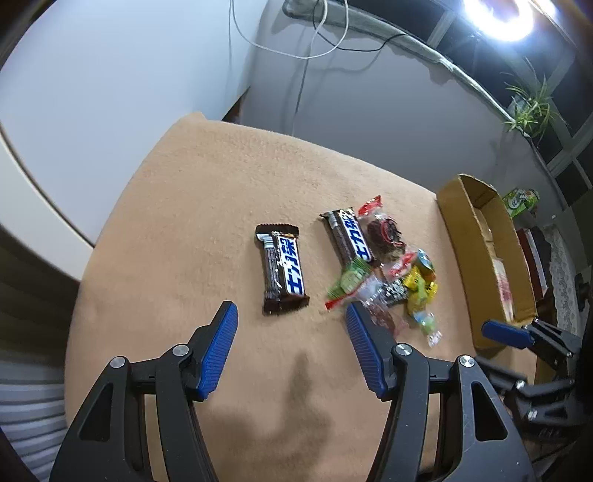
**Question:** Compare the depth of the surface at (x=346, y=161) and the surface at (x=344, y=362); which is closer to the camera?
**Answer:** the surface at (x=344, y=362)

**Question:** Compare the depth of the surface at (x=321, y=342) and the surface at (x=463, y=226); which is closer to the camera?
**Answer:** the surface at (x=321, y=342)

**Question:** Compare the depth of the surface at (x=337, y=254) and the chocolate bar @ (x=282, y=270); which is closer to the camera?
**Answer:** the chocolate bar @ (x=282, y=270)

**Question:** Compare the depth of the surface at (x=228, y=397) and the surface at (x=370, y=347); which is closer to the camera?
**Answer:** the surface at (x=370, y=347)

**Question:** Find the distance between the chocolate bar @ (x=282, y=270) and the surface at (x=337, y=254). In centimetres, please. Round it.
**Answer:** 7 centimetres

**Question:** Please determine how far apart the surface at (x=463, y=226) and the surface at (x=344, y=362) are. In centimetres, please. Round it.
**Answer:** 25 centimetres

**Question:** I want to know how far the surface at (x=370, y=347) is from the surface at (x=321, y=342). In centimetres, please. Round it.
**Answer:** 11 centimetres

